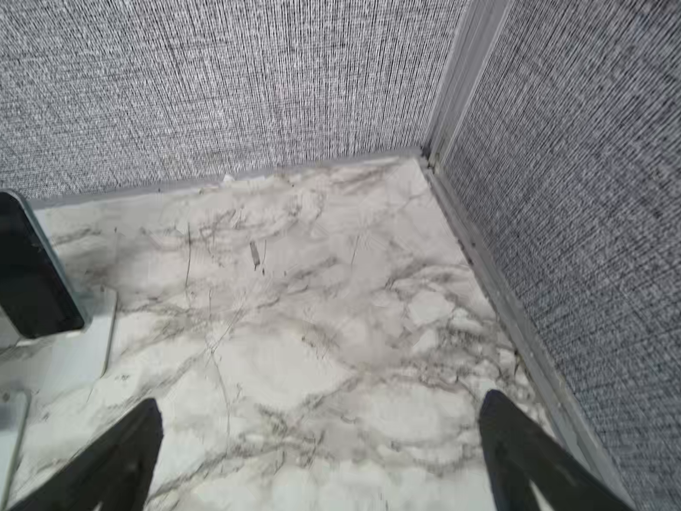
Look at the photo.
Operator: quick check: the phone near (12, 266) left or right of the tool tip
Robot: left
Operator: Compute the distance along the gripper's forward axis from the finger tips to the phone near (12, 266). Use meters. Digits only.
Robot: 0.186
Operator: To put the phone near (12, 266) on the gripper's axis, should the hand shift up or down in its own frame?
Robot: down
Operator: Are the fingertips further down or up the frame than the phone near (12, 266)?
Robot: down
